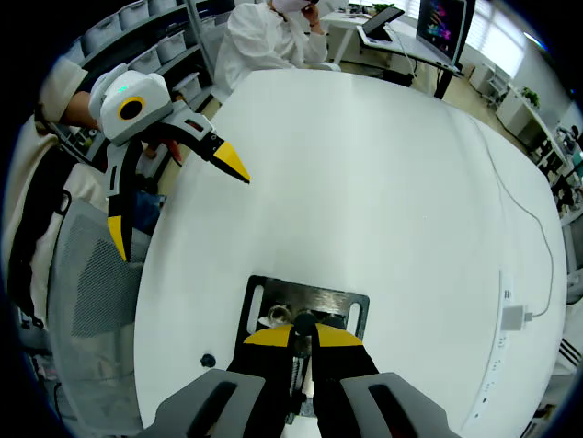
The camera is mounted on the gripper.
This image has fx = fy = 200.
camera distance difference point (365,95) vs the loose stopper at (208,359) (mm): 167
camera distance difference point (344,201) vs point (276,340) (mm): 160
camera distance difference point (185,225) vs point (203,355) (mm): 72
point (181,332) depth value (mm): 192
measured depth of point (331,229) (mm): 228
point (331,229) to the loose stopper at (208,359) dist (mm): 218
